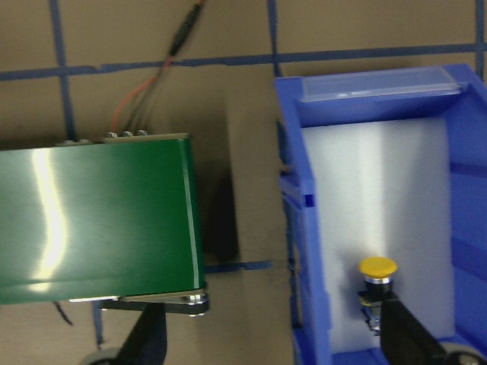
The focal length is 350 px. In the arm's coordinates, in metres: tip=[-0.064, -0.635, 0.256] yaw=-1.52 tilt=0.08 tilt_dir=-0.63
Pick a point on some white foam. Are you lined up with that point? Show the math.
White foam: at (381, 171)
Where the gripper would land: (245, 219)
Gap right in the image ≈ 0.150 m
Gap up in the image ≈ 0.055 m
Image right, in the arm's axes = (cos(yaw), sin(yaw)) = (cos(-1.52), sin(-1.52)) = (0.051, -0.999)
Image up, in the arm's axes = (-sin(yaw), cos(yaw)) = (0.999, 0.051)
Move = gap right × image right + gap up × image up = 0.150 × (0.051, -0.999) + 0.055 × (0.999, 0.051) = (0.063, -0.147) m
Target = tip + move = (-0.064, -0.635) + (0.063, -0.147) = (-0.001, -0.782) m
Length of the move = √(0.063² + (-0.147)²) = 0.160 m
Lined up (within 0.02 m)? 0.160 ≥ 0.02, so no
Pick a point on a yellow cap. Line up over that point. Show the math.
Yellow cap: at (377, 268)
Where the gripper would land: (245, 219)
Gap right in the image ≈ 0.139 m
Gap up in the image ≈ -0.047 m
Image right, in the arm's axes = (cos(yaw), sin(yaw)) = (cos(-1.52), sin(-1.52)) = (0.051, -0.999)
Image up, in the arm's axes = (-sin(yaw), cos(yaw)) = (0.999, 0.051)
Move = gap right × image right + gap up × image up = 0.139 × (0.051, -0.999) + (-0.047) × (0.999, 0.051) = (-0.040, -0.141) m
Target = tip + move = (-0.064, -0.635) + (-0.040, -0.141) = (-0.104, -0.776) m
Length of the move = √((-0.040)² + (-0.141)²) = 0.147 m
Already lined up (within 0.02 m)? 0.147 ≥ 0.02, so no
